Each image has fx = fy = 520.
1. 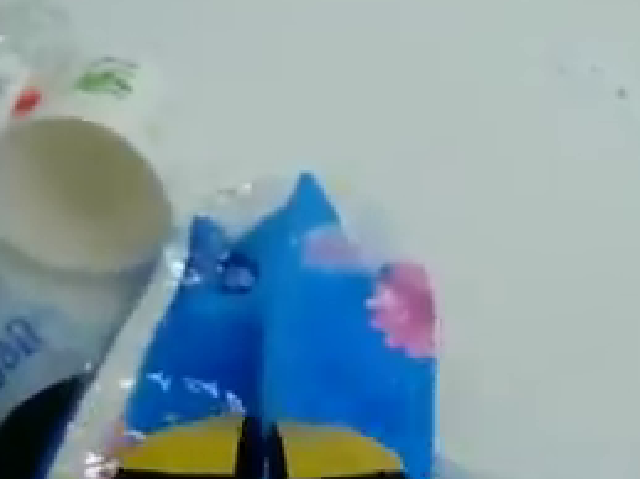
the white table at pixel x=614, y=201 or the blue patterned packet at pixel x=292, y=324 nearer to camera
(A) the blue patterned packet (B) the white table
A
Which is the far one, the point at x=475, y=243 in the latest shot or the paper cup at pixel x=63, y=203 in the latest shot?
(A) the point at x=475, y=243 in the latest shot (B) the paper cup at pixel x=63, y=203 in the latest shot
A
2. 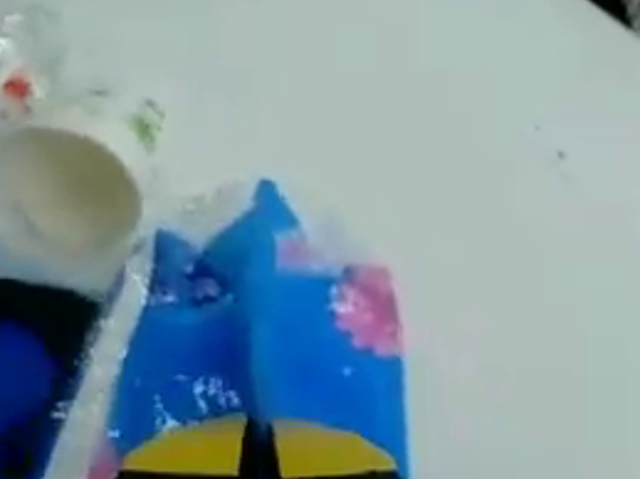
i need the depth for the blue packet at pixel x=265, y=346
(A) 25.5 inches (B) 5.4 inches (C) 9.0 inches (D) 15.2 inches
B
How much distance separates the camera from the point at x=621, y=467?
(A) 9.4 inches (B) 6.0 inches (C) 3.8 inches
A
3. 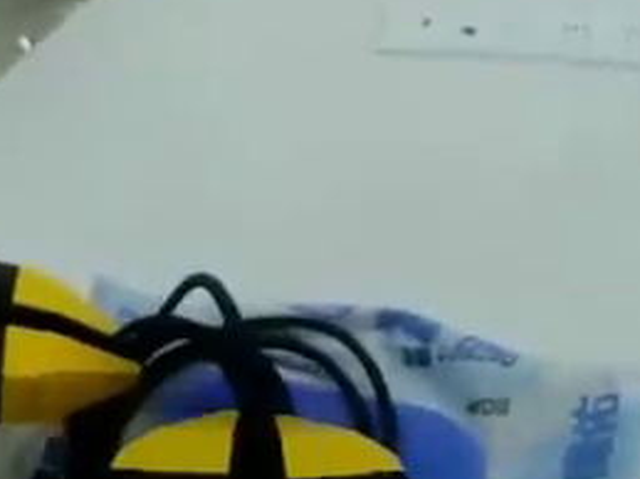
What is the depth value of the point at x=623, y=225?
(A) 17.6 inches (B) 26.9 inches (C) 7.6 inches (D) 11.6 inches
C
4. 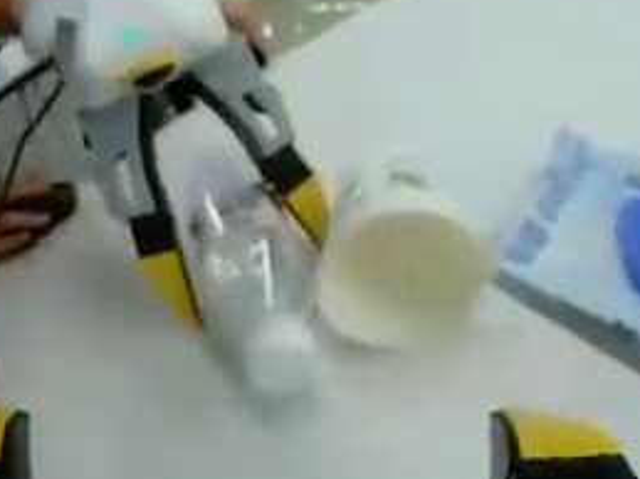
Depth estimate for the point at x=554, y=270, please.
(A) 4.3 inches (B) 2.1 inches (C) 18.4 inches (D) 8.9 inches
D
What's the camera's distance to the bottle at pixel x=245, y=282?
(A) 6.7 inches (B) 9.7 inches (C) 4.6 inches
B
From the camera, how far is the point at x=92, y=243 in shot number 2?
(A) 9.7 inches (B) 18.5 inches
A
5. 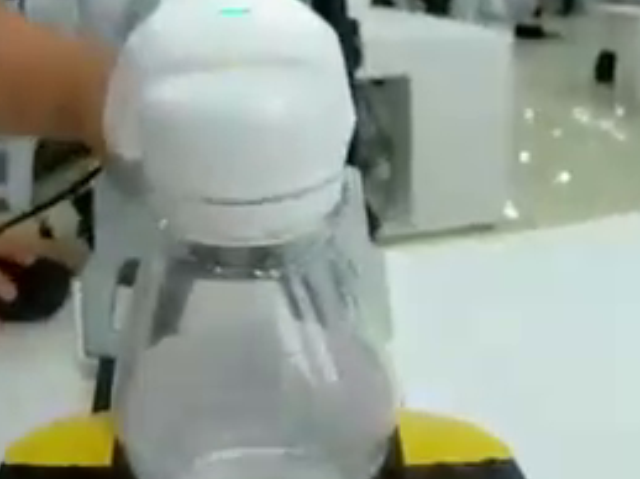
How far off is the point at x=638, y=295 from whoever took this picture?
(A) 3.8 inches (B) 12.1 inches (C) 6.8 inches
B
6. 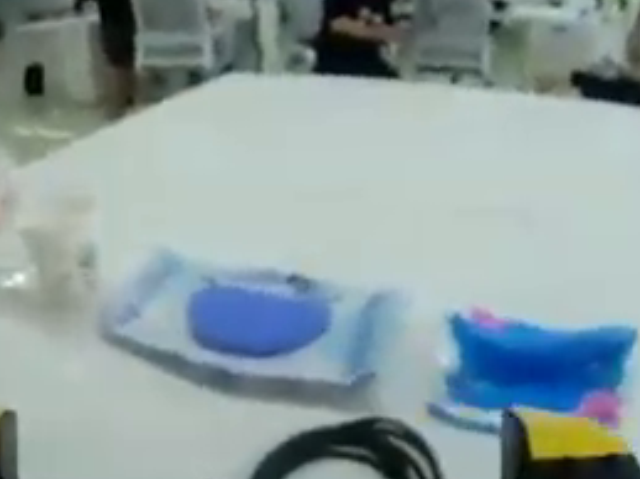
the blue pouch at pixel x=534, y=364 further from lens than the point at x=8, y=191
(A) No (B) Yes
A
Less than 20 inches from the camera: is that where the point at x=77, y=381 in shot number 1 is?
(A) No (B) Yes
B
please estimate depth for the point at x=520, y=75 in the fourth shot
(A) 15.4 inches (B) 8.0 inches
A
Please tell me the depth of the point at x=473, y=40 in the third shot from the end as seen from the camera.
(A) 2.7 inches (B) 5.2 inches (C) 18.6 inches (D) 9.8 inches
C
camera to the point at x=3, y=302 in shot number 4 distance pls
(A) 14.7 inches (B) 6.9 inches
A
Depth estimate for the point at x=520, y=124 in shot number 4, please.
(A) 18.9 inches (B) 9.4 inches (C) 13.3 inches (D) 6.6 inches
C
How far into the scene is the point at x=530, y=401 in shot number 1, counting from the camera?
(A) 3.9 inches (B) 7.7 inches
B
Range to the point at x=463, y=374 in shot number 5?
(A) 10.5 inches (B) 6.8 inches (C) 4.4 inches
A
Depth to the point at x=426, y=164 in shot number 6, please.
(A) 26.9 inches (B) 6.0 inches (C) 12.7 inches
A
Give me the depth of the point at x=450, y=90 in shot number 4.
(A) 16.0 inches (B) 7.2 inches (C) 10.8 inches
A
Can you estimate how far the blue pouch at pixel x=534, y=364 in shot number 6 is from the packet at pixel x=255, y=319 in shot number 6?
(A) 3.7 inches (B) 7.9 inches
B
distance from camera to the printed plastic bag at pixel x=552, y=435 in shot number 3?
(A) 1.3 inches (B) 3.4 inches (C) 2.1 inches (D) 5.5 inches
D
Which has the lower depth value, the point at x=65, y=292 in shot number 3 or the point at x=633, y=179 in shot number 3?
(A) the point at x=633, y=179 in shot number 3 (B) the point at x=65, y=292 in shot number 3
B
